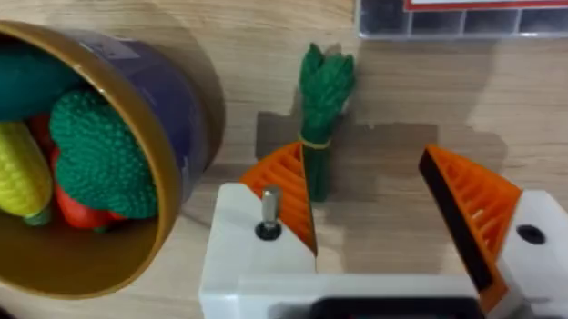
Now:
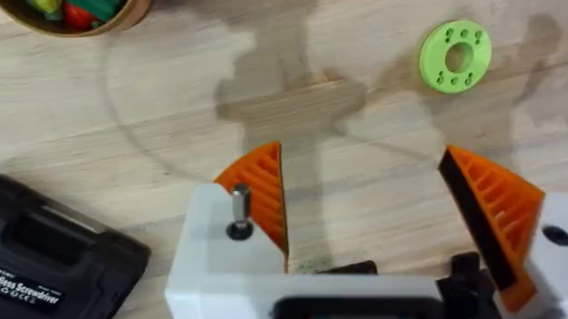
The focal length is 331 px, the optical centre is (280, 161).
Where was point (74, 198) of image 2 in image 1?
out of view
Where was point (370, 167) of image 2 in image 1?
out of view
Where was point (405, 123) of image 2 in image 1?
out of view
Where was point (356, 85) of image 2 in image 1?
out of view
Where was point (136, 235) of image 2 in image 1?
out of view
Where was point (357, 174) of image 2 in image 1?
out of view
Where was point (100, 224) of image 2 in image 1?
out of view
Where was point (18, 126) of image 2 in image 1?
out of view
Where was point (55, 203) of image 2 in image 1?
out of view
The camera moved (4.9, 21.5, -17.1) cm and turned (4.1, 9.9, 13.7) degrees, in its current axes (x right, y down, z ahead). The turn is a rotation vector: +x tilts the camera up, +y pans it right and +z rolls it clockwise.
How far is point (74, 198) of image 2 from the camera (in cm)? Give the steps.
In image 1: out of view, so can't triangulate
Depth ≈ 42.8 cm
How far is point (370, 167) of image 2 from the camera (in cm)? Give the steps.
In image 1: out of view, so can't triangulate
Depth ≈ 47.3 cm
